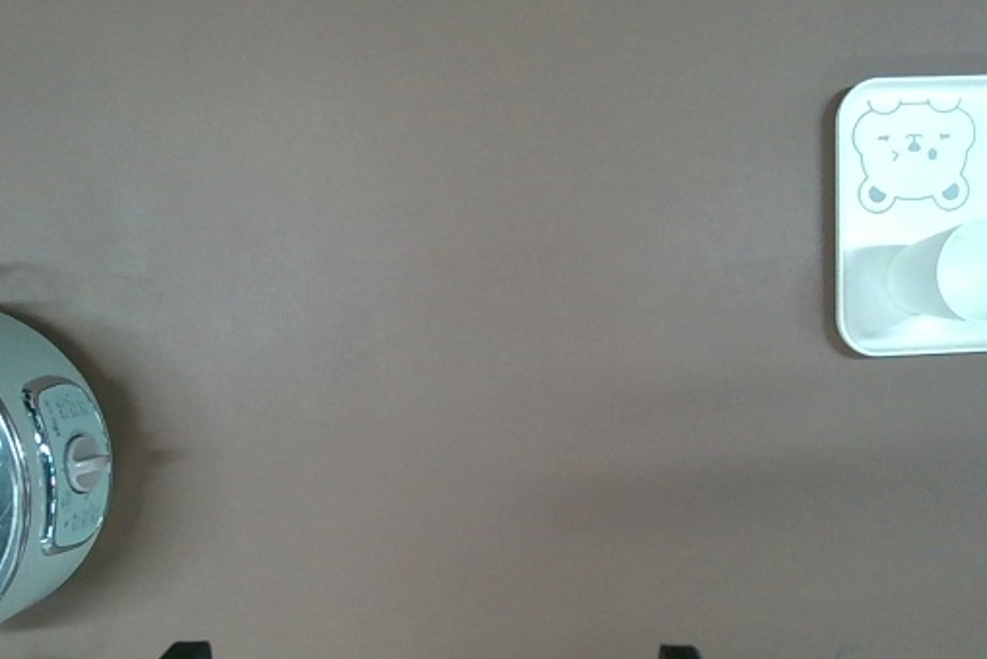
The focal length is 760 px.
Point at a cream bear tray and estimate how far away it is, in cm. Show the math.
Position in the image: (966, 173)
Endpoints: (966, 76), (966, 350)
Apparent span = 350 - 76 = 274 px
Real span ≈ 22.2 cm
Distance from the camera = focal length × real span / apparent span = 760 × 22.2 / 274 = 61.6 cm
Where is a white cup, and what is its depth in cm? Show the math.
Position in the image: (974, 271)
Endpoints: (963, 226), (963, 319)
Apparent span = 319 - 226 = 93 px
Real span ≈ 6.6 cm
Distance from the camera = focal length × real span / apparent span = 760 × 6.6 / 93 = 53.9 cm
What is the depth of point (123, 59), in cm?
58.0
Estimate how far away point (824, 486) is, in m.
0.633
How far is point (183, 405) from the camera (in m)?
0.606
